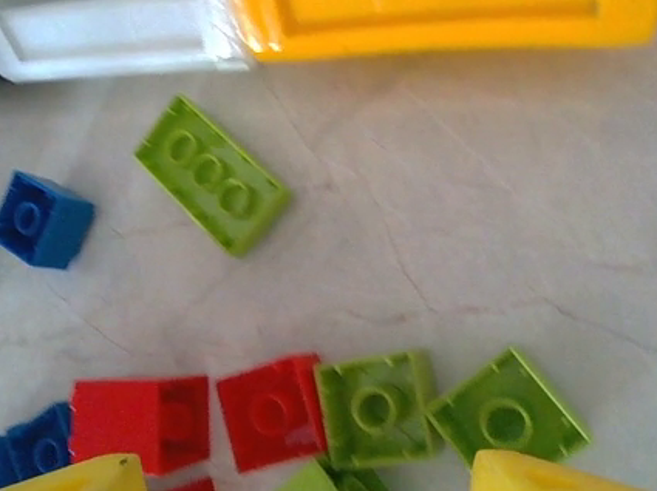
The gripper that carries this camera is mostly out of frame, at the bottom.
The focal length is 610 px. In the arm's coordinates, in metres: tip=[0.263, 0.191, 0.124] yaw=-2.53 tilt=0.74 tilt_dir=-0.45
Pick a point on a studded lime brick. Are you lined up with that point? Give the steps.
Studded lime brick: at (235, 199)
Going straight down, the gripper lands at: (430, 426)
Error right in the image ≈ -0.071 m
Error up in the image ≈ 0.078 m
Image right, in the arm's axes = (cos(yaw), sin(yaw)) = (cos(-2.53), sin(-2.53)) = (-0.819, -0.574)
Image up, in the arm's axes = (-sin(yaw), cos(yaw)) = (0.574, -0.819)
Move = error right × image right + error up × image up = -0.071 × (-0.819, -0.574) + 0.078 × (0.574, -0.819) = (0.103, -0.023) m
Target = tip + move = (0.263, 0.191) + (0.103, -0.023) = (0.366, 0.168) m
Length of the move = √(0.103² + (-0.023)²) = 0.106 m
Lined up (within 0.02 m)? 0.106 ≥ 0.02, so no
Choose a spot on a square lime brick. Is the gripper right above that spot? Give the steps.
Square lime brick: at (507, 408)
Going straight down, the gripper lands at: (430, 426)
Error right in the image ≈ 0.021 m
Error up in the image ≈ 0.004 m
Image right, in the arm's axes = (cos(yaw), sin(yaw)) = (cos(-2.53), sin(-2.53)) = (-0.819, -0.574)
Image up, in the arm's axes = (-sin(yaw), cos(yaw)) = (0.574, -0.819)
Move = error right × image right + error up × image up = 0.021 × (-0.819, -0.574) + 0.004 × (0.574, -0.819) = (-0.015, -0.015) m
Target = tip + move = (0.263, 0.191) + (-0.015, -0.015) = (0.248, 0.176) m
Length of the move = √((-0.015)² + (-0.015)²) = 0.021 m
Lined up (within 0.02 m)? 0.021 ≥ 0.02, so no
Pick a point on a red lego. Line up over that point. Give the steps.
Red lego: at (153, 419)
Going straight down, the gripper lands at: (430, 426)
Error right in the image ≈ -0.091 m
Error up in the image ≈ -0.001 m
Image right, in the arm's axes = (cos(yaw), sin(yaw)) = (cos(-2.53), sin(-2.53)) = (-0.819, -0.574)
Image up, in the arm's axes = (-sin(yaw), cos(yaw)) = (0.574, -0.819)
Move = error right × image right + error up × image up = -0.091 × (-0.819, -0.574) + (-0.001) × (0.574, -0.819) = (0.074, 0.053) m
Target = tip + move = (0.263, 0.191) + (0.074, 0.053) = (0.337, 0.244) m
Length of the move = √(0.074² + 0.053²) = 0.091 m
Lined up already (within 0.02 m)? 0.091 ≥ 0.02, so no
